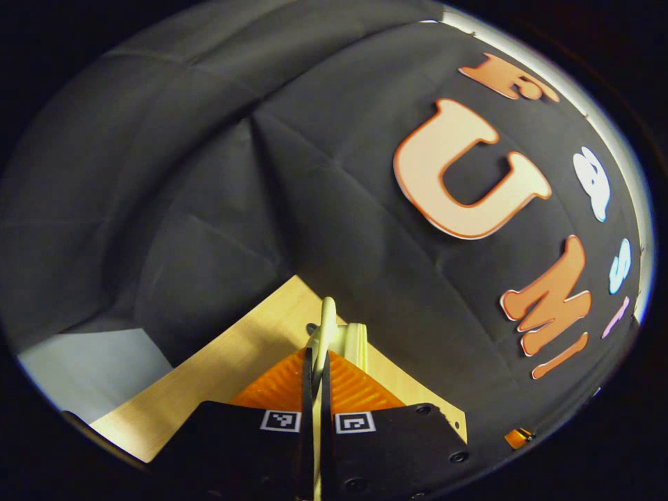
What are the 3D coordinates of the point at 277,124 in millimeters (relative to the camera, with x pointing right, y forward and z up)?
(-142, 486, 376)

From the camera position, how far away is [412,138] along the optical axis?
1.434 ft

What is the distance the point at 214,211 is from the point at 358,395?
2.108 ft

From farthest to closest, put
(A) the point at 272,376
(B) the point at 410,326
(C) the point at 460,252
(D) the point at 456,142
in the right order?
(B) the point at 410,326 → (C) the point at 460,252 → (D) the point at 456,142 → (A) the point at 272,376

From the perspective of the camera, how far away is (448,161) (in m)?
0.425

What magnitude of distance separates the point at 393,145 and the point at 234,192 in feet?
1.472

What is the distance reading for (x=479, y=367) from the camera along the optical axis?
55.6cm

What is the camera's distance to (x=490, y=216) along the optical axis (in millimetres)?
417

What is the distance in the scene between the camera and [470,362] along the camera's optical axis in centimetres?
56.4

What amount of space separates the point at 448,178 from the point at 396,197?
137mm

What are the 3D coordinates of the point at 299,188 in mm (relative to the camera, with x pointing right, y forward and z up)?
(-89, 560, 187)

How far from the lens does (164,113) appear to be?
0.270 meters

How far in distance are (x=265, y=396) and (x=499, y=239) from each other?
57.3 centimetres

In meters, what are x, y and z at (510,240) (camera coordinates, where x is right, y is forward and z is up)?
(0.436, 0.422, 0.031)

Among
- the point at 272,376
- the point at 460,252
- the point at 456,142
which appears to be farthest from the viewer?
the point at 460,252

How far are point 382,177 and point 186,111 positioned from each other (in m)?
0.488

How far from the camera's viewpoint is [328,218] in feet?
1.892

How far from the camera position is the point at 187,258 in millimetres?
581

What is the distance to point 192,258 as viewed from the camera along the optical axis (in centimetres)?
58.8

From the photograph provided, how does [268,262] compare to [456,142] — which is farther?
[268,262]

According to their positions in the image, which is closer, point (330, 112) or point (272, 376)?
point (272, 376)

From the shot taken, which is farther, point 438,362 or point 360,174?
point 438,362

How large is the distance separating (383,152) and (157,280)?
31.10 inches
